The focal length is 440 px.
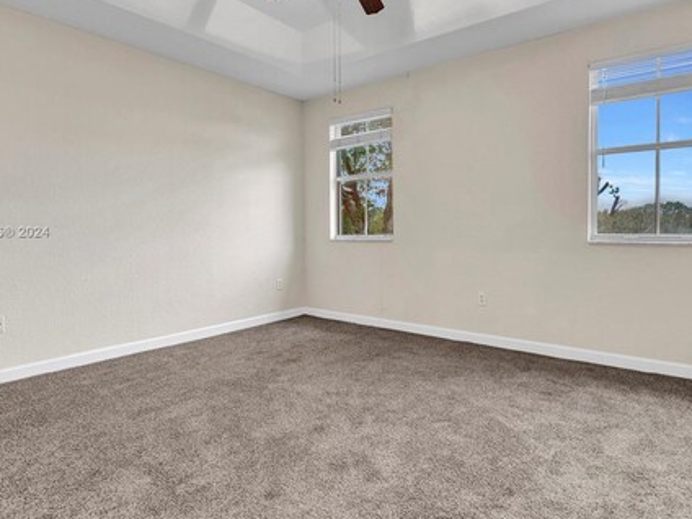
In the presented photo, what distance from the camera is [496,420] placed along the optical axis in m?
2.61

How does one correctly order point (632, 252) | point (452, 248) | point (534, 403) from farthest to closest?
point (452, 248) > point (632, 252) > point (534, 403)

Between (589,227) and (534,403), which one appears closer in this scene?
(534,403)

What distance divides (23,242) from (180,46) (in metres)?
2.08

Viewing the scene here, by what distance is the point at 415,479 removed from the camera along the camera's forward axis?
6.64 ft

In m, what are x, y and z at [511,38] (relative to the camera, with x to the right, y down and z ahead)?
(1.44, -1.92, 3.69)

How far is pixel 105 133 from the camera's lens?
388 cm

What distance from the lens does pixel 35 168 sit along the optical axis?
3508mm

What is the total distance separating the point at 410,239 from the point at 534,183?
140 centimetres

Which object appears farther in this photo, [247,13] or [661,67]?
[247,13]

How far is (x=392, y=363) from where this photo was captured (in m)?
3.73

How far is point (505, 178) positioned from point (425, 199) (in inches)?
34.1

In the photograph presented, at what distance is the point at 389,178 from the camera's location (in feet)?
16.2

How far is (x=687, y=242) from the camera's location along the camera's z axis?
3123 millimetres

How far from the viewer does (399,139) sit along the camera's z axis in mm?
4738

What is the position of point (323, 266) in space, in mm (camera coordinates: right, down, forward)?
(-265, 79, 5604)

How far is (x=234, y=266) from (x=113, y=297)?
128cm

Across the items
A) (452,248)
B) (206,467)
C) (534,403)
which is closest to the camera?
(206,467)

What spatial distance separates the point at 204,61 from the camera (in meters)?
4.27

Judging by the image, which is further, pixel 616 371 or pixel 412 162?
pixel 412 162

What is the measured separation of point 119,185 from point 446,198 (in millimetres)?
3057

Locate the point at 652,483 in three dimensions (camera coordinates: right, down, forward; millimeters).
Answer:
(1335, 971, 1942)

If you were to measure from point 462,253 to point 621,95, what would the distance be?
1.89 m
